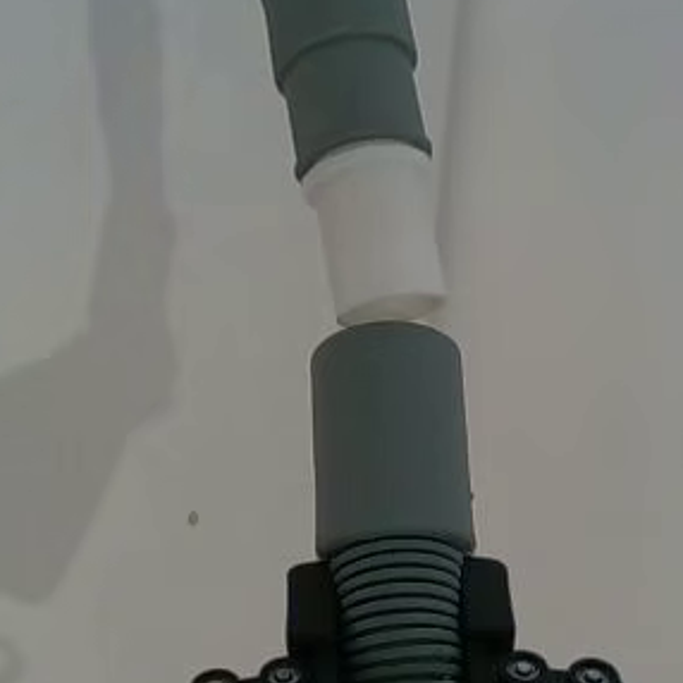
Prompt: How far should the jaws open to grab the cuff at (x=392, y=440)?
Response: 2.8 cm.

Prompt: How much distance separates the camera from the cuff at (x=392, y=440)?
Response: 17.0 cm.

